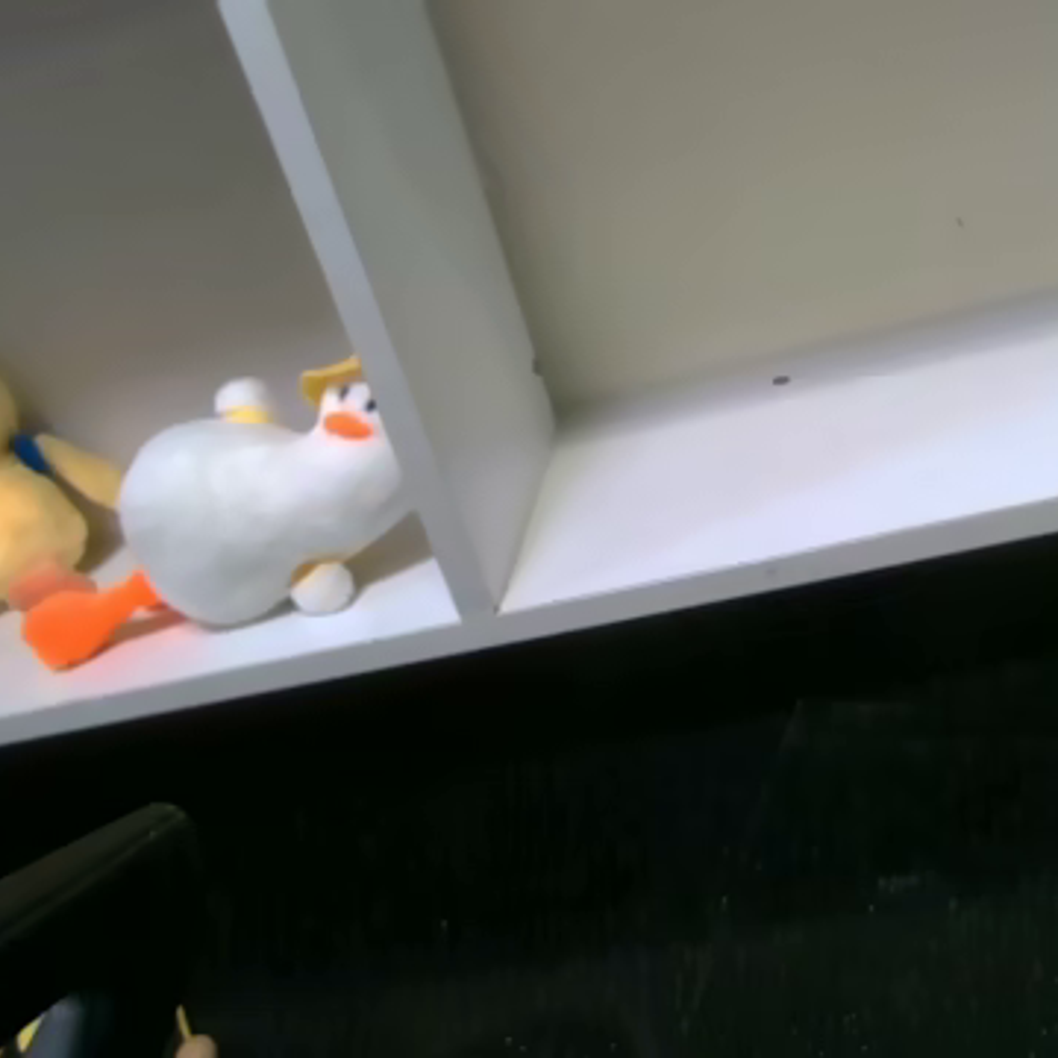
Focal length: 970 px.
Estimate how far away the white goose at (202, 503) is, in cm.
35.5
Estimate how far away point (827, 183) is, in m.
0.436
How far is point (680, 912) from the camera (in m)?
0.310
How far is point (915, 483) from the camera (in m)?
0.334
